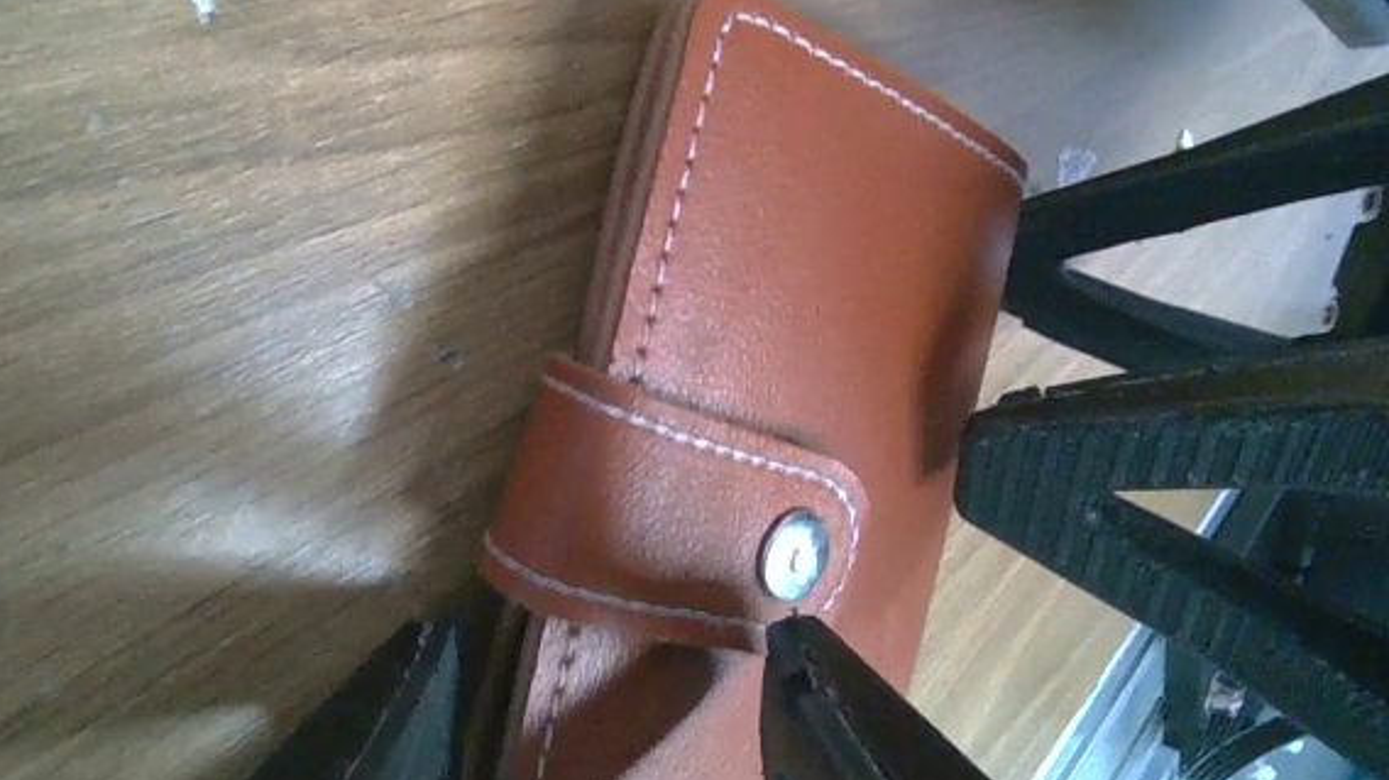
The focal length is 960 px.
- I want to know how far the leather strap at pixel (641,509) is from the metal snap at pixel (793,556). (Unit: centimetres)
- 2.0 cm
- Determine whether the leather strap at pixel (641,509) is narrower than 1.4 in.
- yes
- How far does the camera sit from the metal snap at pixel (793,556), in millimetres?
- 98 mm
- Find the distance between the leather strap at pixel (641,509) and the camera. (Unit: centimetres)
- 8.7 cm
